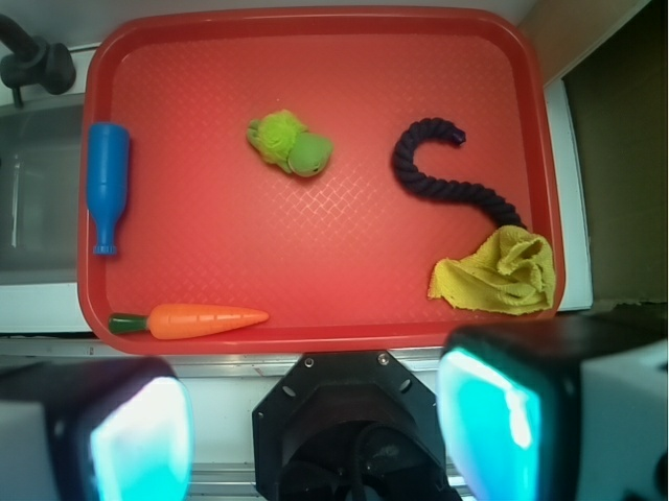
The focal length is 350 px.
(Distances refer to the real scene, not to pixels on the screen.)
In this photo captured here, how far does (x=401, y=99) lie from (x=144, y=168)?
242 mm

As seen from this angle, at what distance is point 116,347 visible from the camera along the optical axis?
10.99 inches

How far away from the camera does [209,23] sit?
0.995 ft

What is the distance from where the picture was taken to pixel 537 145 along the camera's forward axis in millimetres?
298

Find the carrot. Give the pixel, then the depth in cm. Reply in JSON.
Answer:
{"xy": [199, 318], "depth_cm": 27.6}

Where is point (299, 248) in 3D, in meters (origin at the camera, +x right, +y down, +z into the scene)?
(-0.016, -0.006, 0.301)

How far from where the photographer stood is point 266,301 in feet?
0.97

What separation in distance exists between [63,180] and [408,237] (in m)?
0.32

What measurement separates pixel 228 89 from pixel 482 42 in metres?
0.25

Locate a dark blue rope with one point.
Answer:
(441,191)

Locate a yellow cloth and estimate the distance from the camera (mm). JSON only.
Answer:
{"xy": [498, 270], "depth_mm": 282}

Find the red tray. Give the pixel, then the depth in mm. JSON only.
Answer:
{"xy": [315, 31], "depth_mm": 315}

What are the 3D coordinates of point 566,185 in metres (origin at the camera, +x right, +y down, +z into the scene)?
(0.237, -0.067, 0.314)

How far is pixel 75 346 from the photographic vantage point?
296 mm

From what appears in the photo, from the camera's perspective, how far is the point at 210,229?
0.30m

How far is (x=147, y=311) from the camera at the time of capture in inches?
11.58

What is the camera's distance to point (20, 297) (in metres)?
0.30

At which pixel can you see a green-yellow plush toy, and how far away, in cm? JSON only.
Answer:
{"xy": [293, 144], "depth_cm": 29.1}

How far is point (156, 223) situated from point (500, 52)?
1.191ft

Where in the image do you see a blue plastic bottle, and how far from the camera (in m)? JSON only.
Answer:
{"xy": [108, 184], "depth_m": 0.281}
